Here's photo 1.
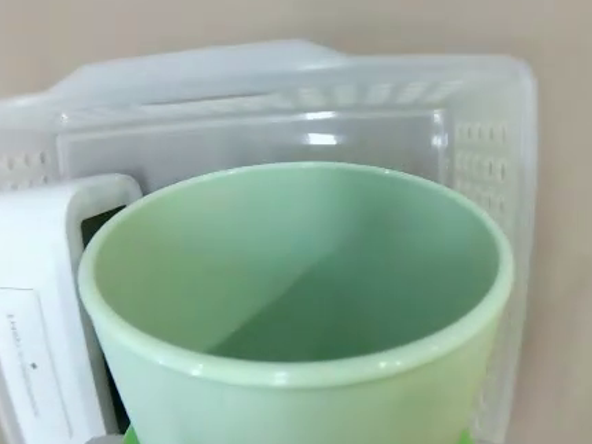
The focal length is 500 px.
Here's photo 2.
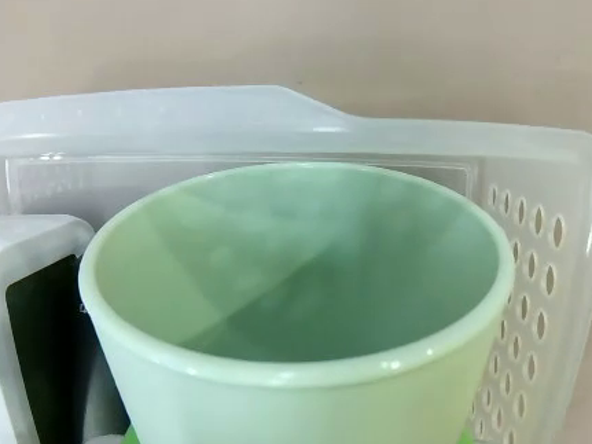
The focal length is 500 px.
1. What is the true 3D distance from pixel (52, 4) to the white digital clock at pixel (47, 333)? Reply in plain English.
Roughly 13.1 centimetres.
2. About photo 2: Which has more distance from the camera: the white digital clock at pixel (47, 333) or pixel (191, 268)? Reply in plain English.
The white digital clock at pixel (47, 333) sits farther back.
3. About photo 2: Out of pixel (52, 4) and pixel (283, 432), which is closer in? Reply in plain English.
Pixel (283, 432) is closer to the camera.
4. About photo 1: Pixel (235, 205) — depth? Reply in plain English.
Roughly 11.8 centimetres from the viewpoint.
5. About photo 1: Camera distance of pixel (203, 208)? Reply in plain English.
Close to 11.5 centimetres.
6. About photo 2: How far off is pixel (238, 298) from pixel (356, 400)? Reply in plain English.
About 6.3 centimetres, straight-line.
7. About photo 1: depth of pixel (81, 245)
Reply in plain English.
Around 16.8 centimetres.
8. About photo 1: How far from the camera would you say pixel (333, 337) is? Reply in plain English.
About 13.0 centimetres from the camera.
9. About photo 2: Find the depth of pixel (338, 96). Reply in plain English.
Roughly 16.0 centimetres from the viewpoint.
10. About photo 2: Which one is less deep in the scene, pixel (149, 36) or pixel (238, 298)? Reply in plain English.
Closer: pixel (238, 298)
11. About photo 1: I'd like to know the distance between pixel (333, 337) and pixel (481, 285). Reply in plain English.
5.2 centimetres or so.
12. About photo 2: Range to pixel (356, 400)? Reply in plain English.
About 6.5 centimetres.
